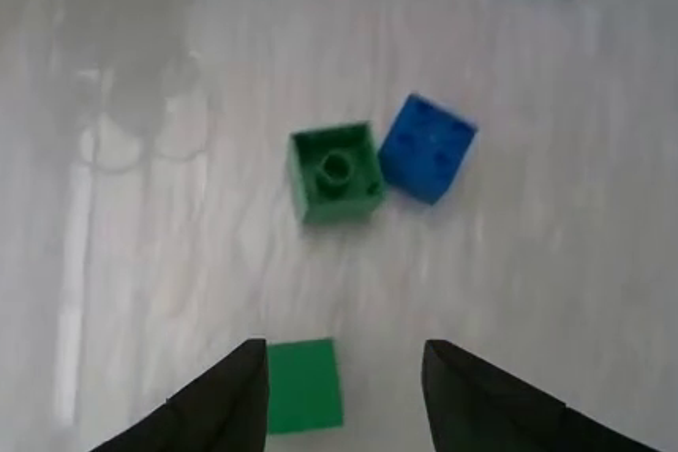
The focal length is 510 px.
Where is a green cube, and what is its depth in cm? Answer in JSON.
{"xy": [302, 386], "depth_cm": 17.8}
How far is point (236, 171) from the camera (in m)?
0.220
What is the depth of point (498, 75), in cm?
23.7
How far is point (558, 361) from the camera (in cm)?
21.7
